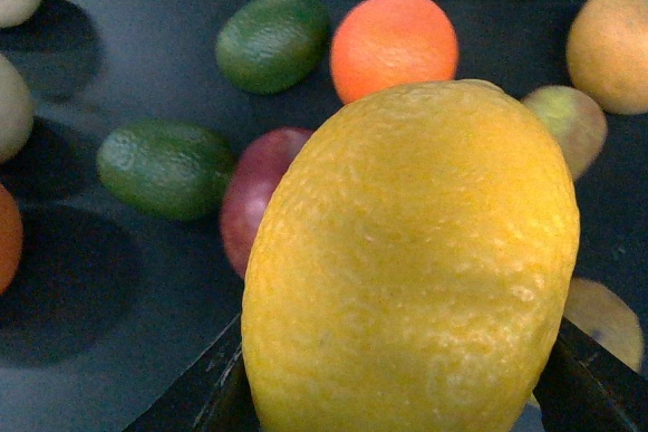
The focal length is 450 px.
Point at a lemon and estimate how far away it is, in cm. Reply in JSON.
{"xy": [413, 289], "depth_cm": 6.6}
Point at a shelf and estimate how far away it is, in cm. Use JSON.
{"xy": [100, 389], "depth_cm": 23.2}
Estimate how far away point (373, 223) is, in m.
0.07
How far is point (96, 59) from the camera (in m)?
0.33
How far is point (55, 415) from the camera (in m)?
0.23
